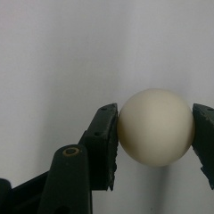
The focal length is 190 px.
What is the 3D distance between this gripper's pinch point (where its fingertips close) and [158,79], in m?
0.046

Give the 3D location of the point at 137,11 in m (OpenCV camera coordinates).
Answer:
(0.025, -0.077, 0.153)

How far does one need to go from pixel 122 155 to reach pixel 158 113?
8.2 centimetres

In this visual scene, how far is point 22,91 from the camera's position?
0.177 m

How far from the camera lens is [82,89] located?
0.532 ft

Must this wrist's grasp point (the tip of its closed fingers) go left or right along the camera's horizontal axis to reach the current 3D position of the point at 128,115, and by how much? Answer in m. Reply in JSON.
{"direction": "left", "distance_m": 0.018}

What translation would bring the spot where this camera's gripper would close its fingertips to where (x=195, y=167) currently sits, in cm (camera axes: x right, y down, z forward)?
(3.7, 3.7, 2.3)

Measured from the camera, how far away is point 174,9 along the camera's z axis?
144mm

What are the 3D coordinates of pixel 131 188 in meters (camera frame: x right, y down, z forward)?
(0.019, 0.062, 0.146)

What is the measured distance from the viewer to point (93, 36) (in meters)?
0.162

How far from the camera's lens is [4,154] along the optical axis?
0.179 meters

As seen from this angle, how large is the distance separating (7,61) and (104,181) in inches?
6.09

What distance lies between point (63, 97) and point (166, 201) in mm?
114

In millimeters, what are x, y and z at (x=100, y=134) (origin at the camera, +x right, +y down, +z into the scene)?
(-2, 10, 72)

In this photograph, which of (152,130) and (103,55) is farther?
(103,55)

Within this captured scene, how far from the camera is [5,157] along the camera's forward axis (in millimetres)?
178

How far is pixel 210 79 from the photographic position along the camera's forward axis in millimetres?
134

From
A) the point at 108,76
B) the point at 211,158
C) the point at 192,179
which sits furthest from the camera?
the point at 108,76

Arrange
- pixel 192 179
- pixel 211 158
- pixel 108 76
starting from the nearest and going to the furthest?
1. pixel 211 158
2. pixel 192 179
3. pixel 108 76

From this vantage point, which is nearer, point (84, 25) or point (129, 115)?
point (129, 115)

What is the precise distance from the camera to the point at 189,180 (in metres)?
0.134

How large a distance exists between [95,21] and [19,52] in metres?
0.073

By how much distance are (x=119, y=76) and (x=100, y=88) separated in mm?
18

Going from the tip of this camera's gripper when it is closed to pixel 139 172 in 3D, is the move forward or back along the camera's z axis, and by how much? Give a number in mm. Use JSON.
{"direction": "forward", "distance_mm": 35}

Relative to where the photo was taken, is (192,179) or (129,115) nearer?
(129,115)

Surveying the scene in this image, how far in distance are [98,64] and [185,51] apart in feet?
0.226

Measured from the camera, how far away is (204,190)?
13.1 centimetres
